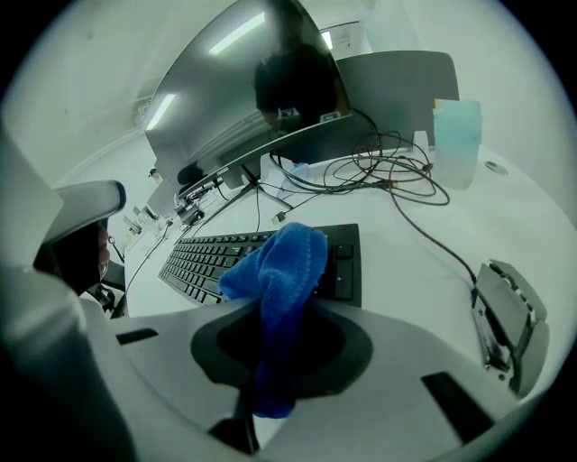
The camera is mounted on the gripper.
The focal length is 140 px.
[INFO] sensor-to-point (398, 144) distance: 10.0 inches
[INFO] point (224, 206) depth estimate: 16.5 inches
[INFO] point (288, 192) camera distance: 12.0 inches
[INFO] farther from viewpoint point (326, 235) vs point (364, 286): point (326, 235)
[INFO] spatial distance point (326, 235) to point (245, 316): 4.4 inches
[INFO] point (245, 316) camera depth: 2.8 inches
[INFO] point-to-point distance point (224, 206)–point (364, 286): 16.9 inches
